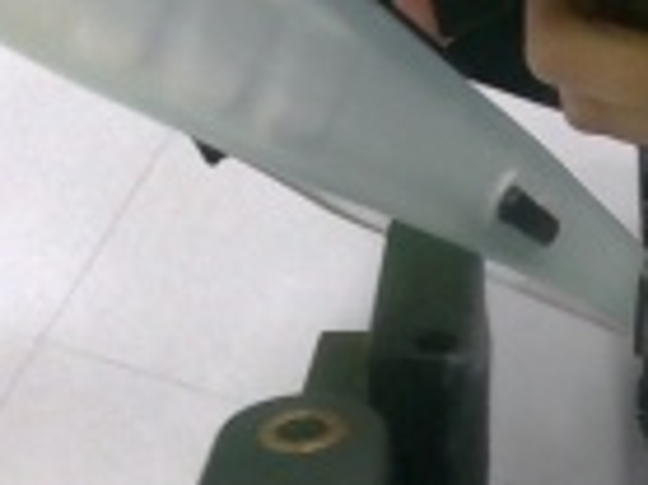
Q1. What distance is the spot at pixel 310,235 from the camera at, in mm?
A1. about 389 millimetres

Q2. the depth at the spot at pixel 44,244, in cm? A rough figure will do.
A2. about 35 centimetres

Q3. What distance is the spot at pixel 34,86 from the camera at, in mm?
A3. about 420 millimetres

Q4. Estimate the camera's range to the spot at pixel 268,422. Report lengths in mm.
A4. about 82 millimetres

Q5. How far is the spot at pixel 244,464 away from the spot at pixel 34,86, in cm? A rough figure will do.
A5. about 37 centimetres

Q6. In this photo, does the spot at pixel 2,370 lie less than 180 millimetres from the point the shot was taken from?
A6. no

